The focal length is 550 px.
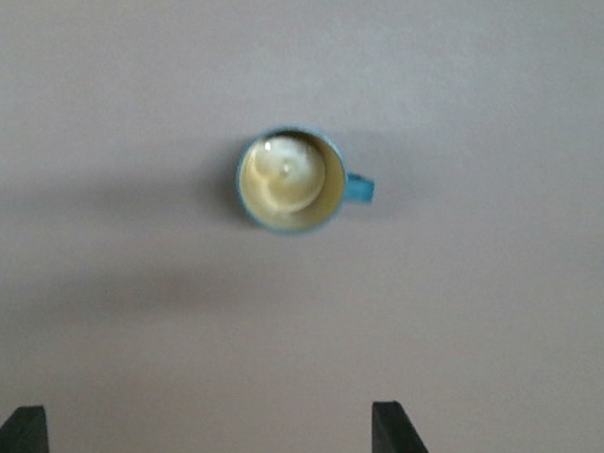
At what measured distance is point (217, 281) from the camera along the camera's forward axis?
1.693 ft

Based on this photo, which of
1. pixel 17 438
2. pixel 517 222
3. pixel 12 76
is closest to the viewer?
pixel 17 438

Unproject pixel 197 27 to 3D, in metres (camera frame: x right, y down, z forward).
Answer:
(-0.093, -0.177, 0.478)

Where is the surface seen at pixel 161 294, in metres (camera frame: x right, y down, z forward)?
(-0.133, 0.064, 0.514)

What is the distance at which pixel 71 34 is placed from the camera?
0.471 m

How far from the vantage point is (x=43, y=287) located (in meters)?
0.505

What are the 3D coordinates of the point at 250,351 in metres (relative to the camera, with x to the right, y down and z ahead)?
(-0.051, 0.119, 0.529)

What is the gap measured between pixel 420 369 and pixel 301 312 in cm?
12.8

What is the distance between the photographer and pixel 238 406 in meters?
0.536

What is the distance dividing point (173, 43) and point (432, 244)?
0.299 meters

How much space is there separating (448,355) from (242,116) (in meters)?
0.298

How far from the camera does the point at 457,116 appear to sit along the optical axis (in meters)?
0.507

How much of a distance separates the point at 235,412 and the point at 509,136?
0.364 m

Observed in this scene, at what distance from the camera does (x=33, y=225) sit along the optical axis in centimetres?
49.5

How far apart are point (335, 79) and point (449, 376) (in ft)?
0.990

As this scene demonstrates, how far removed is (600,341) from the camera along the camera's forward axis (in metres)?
0.551

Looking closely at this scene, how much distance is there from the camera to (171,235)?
0.506 m

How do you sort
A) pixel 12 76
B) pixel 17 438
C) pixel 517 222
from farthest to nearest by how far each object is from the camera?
pixel 517 222
pixel 12 76
pixel 17 438

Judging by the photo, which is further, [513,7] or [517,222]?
[517,222]

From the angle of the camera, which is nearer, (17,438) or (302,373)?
(17,438)

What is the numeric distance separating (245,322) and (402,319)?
148 millimetres

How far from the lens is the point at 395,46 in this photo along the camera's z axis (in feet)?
1.618

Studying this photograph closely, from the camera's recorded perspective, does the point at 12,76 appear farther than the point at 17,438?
Yes
